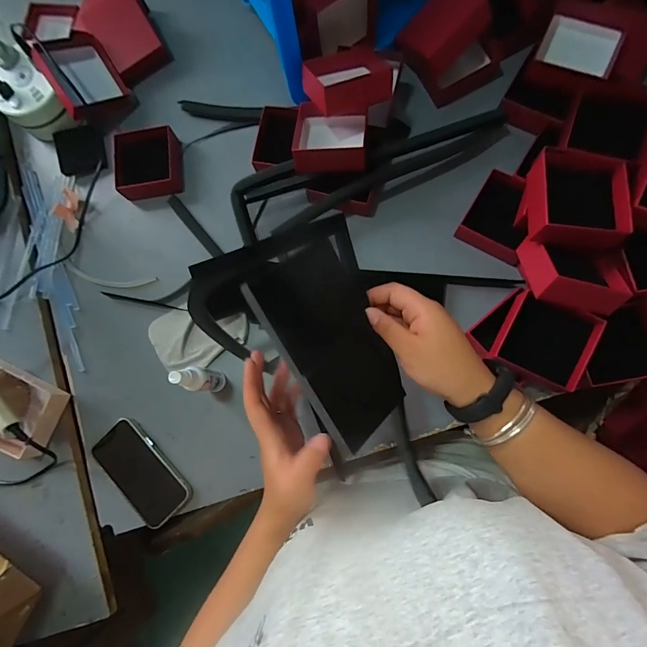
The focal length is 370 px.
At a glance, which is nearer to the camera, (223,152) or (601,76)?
(601,76)

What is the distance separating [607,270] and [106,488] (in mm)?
690

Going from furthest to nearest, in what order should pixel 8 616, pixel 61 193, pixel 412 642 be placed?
pixel 61 193
pixel 8 616
pixel 412 642

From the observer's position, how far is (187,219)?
0.556 meters

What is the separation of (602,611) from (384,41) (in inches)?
25.93

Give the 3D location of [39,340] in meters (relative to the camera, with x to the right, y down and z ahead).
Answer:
(-0.436, 0.027, 0.544)

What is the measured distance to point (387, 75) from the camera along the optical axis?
1.521ft

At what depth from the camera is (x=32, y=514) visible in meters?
0.489

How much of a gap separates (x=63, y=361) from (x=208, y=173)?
0.364 metres

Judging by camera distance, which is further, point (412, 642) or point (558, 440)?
point (558, 440)

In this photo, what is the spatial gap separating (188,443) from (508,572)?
1.350 ft

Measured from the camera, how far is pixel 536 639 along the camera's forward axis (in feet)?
0.578

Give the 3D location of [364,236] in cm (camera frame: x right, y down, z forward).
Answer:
(5.7, -11.8, 52.6)

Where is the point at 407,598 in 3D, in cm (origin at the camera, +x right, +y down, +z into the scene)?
(5.2, 17.2, 21.6)

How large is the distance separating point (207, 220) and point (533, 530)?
1.748ft

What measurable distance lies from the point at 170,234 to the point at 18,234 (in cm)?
26.4

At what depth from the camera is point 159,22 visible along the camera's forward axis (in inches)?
25.06

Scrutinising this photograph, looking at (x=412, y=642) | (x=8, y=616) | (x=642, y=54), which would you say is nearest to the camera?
(x=412, y=642)

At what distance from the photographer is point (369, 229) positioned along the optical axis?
0.529 m

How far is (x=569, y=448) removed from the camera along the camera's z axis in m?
0.303

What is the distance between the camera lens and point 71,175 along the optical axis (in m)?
0.602

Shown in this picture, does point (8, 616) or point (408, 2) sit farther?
point (408, 2)

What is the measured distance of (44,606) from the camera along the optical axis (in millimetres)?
455
